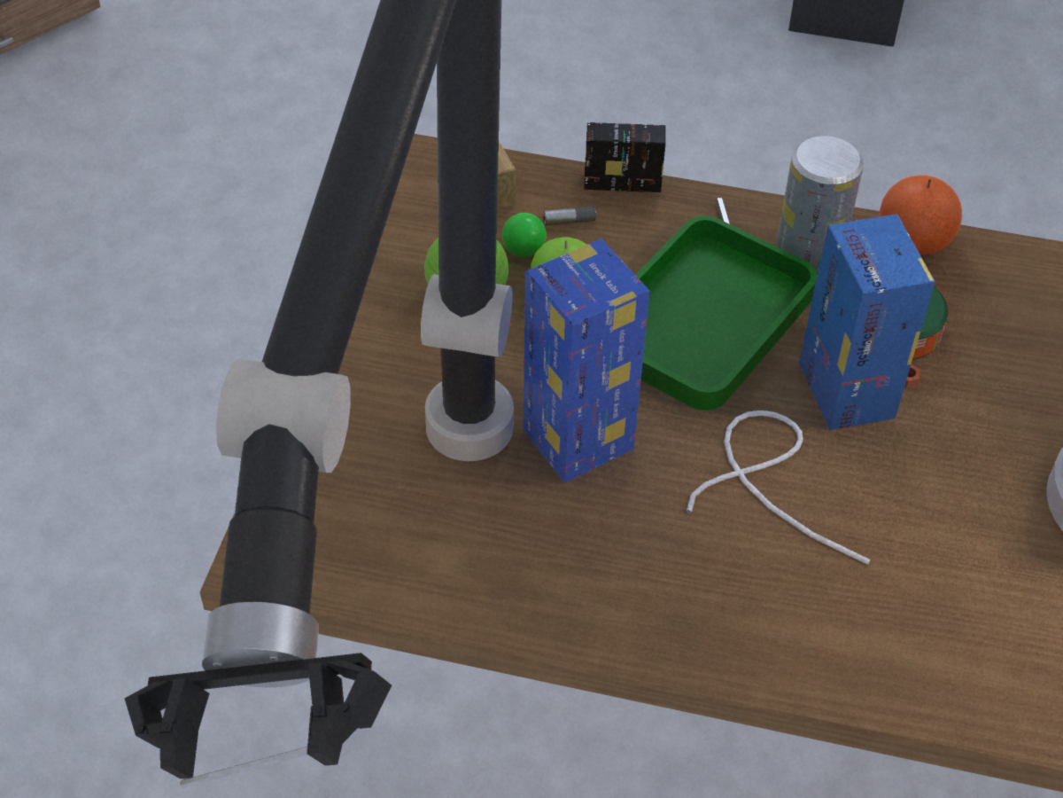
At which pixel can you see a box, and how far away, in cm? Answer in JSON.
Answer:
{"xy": [583, 358], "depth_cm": 127.9}

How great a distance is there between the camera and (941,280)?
1.558 meters

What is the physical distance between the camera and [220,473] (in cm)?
231.9

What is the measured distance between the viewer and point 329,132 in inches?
110.38

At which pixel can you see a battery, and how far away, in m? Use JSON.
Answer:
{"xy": [570, 215], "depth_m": 1.592}

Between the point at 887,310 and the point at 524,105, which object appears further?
the point at 524,105

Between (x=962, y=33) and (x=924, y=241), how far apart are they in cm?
162.3

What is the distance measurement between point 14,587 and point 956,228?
134.7 cm

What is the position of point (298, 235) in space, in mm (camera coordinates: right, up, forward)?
(-381, 267, 2637)

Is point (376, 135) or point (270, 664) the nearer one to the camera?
point (270, 664)

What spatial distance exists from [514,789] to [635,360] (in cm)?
86.3

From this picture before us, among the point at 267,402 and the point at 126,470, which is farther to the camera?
the point at 126,470

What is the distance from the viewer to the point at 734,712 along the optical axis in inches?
49.82

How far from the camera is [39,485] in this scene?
7.548 feet

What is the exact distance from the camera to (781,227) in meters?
1.548

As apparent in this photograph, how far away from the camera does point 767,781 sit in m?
2.018

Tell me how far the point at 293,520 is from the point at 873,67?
89.71 inches

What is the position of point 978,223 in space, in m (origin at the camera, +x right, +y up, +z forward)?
(0.740, 0.290, 2.677)

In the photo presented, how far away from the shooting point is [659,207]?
1.620 m
